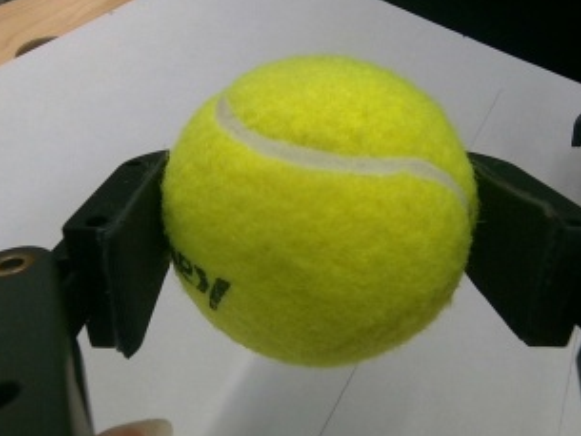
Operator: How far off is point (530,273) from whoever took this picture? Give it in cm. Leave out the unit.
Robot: 8.3
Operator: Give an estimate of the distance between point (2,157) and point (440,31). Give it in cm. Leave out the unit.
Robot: 37.3
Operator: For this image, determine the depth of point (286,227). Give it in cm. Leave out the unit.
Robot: 7.3
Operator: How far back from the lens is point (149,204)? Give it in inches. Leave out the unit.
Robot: 3.6
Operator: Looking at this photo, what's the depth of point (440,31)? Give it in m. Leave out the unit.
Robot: 0.389
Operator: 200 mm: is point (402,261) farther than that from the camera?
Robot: No.
